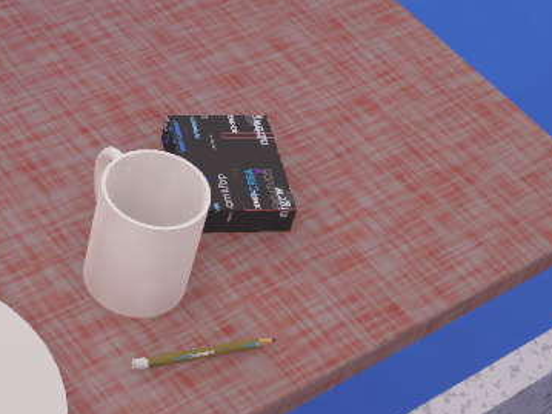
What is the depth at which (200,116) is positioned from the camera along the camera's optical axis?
49.89 inches

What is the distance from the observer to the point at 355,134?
52.91 inches

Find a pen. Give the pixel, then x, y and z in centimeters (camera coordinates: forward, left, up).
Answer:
(199, 353), at (110.9, 6.0, -11.3)

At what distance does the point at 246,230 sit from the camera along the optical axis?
1220 millimetres

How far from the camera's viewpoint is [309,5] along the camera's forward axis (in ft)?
4.814

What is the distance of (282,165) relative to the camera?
124.7 cm

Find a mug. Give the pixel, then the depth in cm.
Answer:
(133, 250), 107.5 cm
